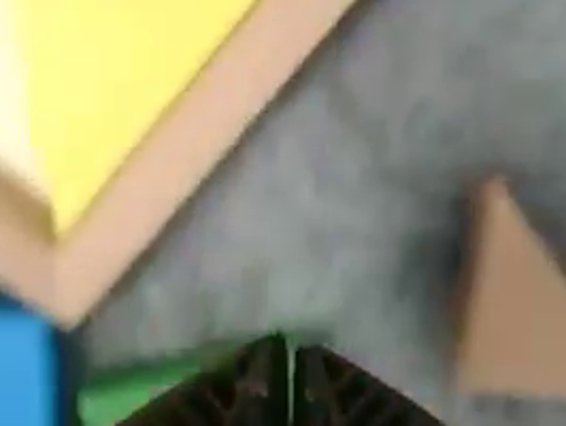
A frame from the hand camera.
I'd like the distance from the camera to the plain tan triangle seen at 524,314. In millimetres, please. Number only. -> 140
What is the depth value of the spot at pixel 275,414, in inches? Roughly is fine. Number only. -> 5
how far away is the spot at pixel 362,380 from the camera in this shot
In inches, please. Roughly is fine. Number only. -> 5
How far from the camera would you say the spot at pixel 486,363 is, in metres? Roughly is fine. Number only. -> 0.14
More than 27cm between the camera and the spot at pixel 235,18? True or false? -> false
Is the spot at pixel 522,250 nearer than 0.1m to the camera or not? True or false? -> false
